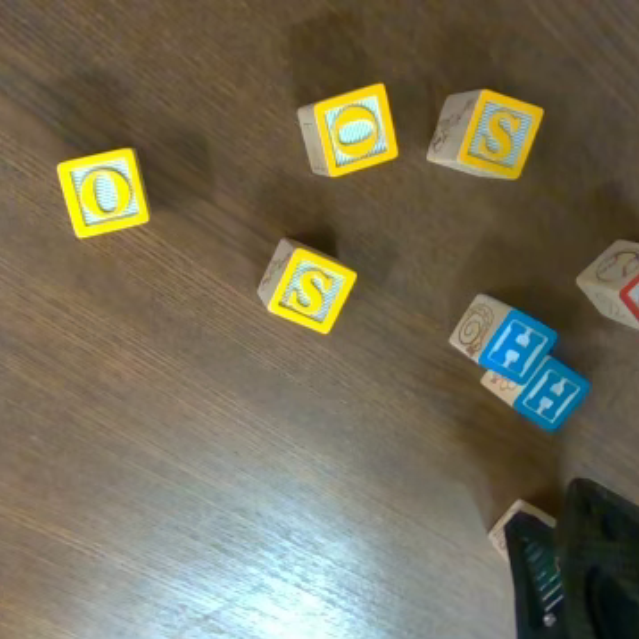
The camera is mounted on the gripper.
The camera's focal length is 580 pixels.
Which has less clearance from the photo's top edge, the yellow cube at (102, 186) or the yellow-faced wooden cube at (309, 282)? the yellow cube
If one sentence says the yellow cube at (102, 186) is not left of centre and another says the yellow cube at (102, 186) is not right of centre, which sentence is wrong, the first or the second? the first
If the yellow cube at (102, 186) were pushed sideways toward the image's nearest edge, would it go right or left? left
